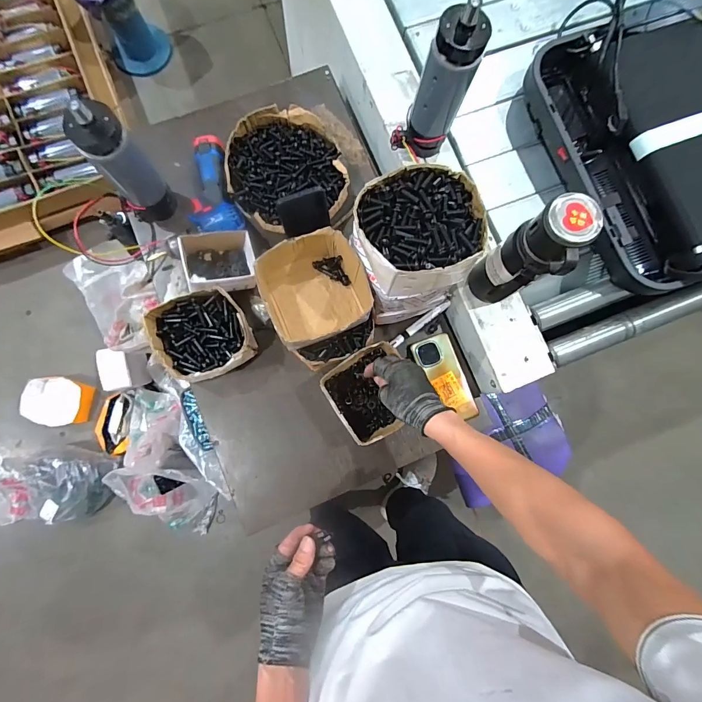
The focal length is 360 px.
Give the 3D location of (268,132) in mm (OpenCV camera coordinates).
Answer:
(-153, -406, 675)

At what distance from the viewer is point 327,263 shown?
601 millimetres

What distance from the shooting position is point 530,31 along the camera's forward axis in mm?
702

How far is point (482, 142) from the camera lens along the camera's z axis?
739mm

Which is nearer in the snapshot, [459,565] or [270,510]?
[459,565]

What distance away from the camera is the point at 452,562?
532mm

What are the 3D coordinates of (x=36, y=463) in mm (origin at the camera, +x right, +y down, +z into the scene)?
(-948, 339, 1097)

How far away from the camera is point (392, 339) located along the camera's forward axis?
0.679 m

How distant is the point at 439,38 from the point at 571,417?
1.300m

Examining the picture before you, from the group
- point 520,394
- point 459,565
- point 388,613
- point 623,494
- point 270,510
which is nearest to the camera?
point 388,613

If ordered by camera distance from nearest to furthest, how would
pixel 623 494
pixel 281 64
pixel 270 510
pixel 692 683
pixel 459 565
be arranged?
pixel 692 683 → pixel 459 565 → pixel 270 510 → pixel 281 64 → pixel 623 494

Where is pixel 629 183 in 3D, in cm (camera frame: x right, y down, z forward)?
(49.2, -29.6, 64.4)

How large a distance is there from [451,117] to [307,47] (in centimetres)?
63.1

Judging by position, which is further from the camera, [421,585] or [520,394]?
[520,394]

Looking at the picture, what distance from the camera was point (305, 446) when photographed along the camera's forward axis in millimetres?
669

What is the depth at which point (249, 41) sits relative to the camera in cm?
138.9

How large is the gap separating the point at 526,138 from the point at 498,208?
14.9 cm

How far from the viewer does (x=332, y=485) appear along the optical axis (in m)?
0.660

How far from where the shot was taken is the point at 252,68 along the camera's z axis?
50.45 inches

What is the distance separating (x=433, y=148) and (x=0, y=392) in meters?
1.661

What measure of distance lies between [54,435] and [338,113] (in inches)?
54.34

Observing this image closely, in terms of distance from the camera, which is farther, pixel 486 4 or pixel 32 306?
pixel 32 306

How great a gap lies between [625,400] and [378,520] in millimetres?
1211
